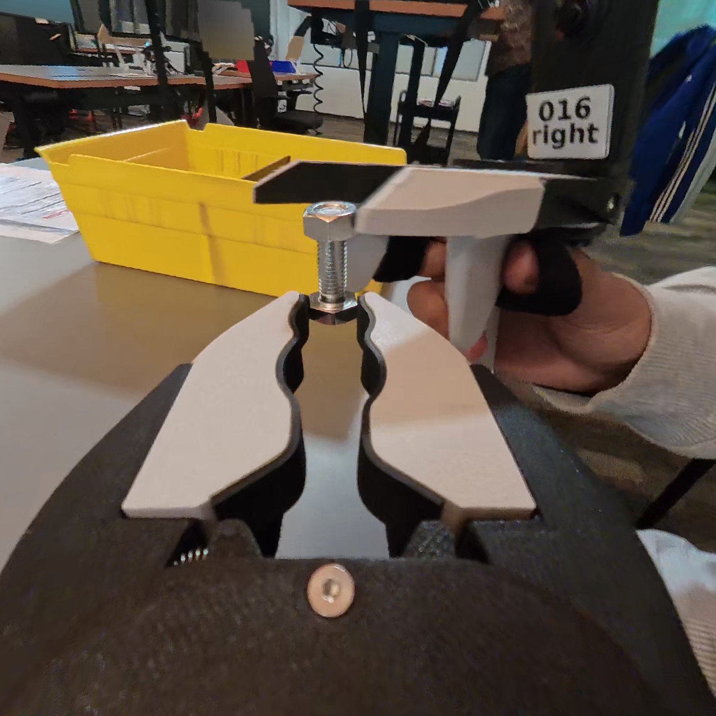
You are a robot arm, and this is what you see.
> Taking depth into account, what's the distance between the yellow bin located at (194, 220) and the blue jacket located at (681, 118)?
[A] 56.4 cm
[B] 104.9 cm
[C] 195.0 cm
[C]
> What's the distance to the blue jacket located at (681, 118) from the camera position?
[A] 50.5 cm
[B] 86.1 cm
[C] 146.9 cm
[C]
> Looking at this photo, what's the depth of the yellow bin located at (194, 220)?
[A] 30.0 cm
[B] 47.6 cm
[A]
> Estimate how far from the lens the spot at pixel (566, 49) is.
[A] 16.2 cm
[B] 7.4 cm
[A]
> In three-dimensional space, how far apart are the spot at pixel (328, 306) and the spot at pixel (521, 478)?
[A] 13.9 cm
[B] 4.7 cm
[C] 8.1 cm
[C]
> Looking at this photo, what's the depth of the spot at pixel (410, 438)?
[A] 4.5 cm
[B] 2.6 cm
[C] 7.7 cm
[C]
